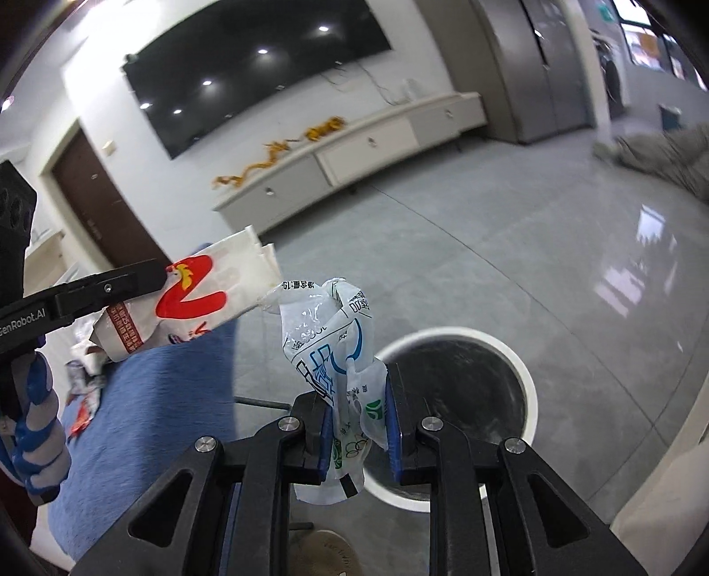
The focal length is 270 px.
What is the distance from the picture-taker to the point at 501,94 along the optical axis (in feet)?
3.80

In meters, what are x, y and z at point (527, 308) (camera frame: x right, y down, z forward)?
(0.443, 0.015, 0.623)

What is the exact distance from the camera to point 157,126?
41.44 inches

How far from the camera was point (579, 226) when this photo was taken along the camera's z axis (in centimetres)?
71.9

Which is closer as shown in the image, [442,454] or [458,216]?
[442,454]

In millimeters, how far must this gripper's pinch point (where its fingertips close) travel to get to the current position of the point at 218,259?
104

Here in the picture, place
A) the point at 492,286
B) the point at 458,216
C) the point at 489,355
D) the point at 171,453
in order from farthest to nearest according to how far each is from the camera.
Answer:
the point at 458,216 → the point at 492,286 → the point at 489,355 → the point at 171,453

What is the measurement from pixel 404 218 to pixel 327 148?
63.0 centimetres

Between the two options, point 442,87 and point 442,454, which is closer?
point 442,454

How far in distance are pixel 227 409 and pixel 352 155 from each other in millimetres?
1486

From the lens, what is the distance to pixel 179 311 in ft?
0.43

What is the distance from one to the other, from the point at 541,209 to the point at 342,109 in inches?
52.99

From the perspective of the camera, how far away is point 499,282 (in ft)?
2.38

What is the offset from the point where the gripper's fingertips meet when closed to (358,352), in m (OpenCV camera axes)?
(-0.002, -0.019, -0.033)

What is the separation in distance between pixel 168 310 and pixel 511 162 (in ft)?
5.45

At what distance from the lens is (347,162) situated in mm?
1427

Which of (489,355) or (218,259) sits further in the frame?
(489,355)

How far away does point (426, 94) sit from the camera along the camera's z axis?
4.930ft

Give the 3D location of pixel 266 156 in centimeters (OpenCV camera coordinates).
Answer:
(-58.9, -93.2, 149.4)

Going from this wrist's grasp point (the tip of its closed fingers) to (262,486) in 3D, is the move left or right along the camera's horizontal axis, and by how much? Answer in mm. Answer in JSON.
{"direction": "left", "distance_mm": 24}

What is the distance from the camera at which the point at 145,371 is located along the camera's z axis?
0.783ft

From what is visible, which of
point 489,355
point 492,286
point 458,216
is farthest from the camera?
point 458,216

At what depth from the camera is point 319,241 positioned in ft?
4.43

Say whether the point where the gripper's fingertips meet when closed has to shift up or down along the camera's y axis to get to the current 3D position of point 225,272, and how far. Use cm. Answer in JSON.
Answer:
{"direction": "up", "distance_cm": 5.3}

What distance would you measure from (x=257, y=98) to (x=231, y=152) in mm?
387

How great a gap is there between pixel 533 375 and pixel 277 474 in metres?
0.61

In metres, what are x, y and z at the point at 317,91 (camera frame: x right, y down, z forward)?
(-0.268, -1.329, 1.336)
